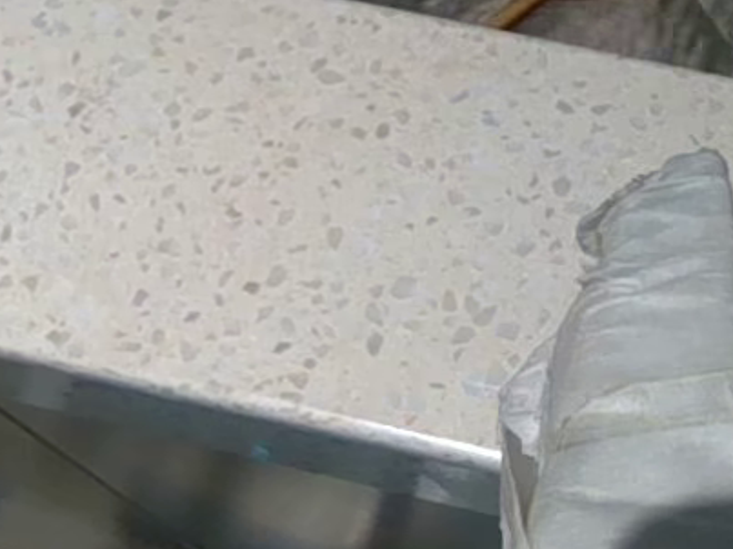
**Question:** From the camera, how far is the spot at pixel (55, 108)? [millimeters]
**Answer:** It's about 271 mm away.

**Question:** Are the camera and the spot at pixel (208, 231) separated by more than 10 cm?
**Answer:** yes

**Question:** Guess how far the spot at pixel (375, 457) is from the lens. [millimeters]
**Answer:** 238 mm from the camera.

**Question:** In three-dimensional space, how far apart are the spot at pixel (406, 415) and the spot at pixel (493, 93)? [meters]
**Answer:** 0.074 m or so.

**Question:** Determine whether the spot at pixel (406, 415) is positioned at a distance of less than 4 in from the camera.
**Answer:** no

